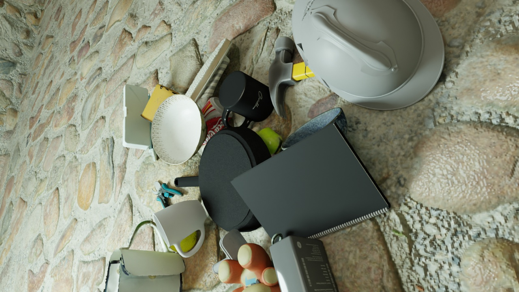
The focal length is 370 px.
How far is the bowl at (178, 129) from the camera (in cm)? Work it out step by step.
Opposite edges: (178, 94), (178, 164)
Real span ≈ 14.9 cm
Span in pixels = 164 - 94 = 70 px
Depth = focal length * real span / span in pixels = 370 * 14.9 / 70 = 78.8 cm
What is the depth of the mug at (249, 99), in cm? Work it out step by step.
Opposite edges: (244, 72), (244, 126)
Real span ≈ 10.9 cm
Span in pixels = 126 - 72 = 54 px
Depth = focal length * real span / span in pixels = 370 * 10.9 / 54 = 74.7 cm
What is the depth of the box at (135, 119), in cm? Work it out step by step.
Opposite edges: (145, 88), (154, 160)
Real span ≈ 19.9 cm
Span in pixels = sqrt((154 - 145)^2 + (160 - 88)^2) = 73 px
Depth = focal length * real span / span in pixels = 370 * 19.9 / 73 = 100.9 cm
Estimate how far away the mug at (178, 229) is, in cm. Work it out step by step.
Opposite edges: (184, 200), (184, 257)
Real span ≈ 11.3 cm
Span in pixels = 257 - 200 = 57 px
Depth = focal length * real span / span in pixels = 370 * 11.3 / 57 = 73.4 cm
